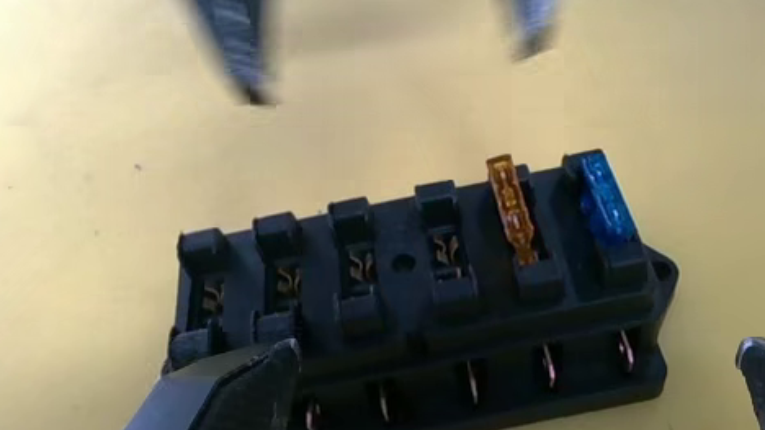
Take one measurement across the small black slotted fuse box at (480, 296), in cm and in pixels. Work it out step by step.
Real span ≈ 10.0 cm
Edge pixels: (167, 361), (667, 258)
Span in pixels = √((667 − 167)² + (361 − 258)²) = 510 px
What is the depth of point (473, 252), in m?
0.126
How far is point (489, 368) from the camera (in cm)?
12.6
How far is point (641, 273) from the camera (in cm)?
11.5
